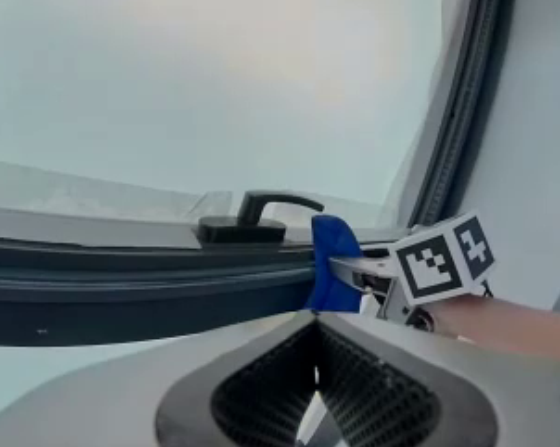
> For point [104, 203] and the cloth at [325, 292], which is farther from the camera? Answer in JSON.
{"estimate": "cloth at [325, 292]"}
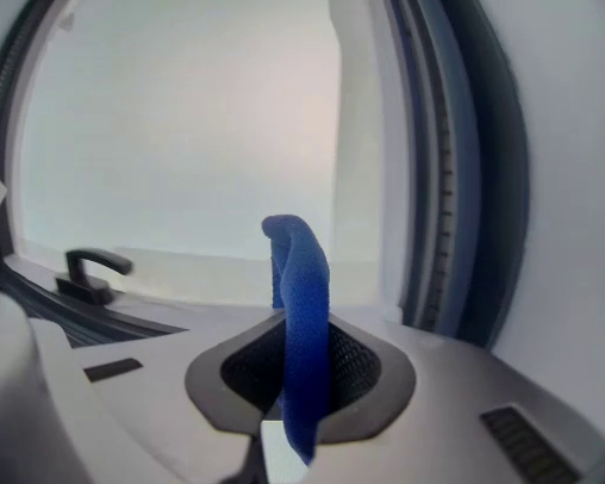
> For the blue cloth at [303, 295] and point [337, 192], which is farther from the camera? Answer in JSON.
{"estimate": "point [337, 192]"}
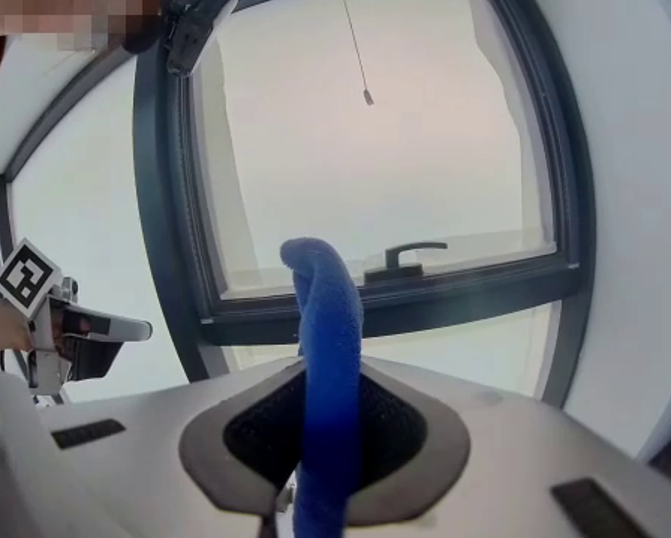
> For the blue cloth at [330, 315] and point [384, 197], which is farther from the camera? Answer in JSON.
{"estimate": "point [384, 197]"}
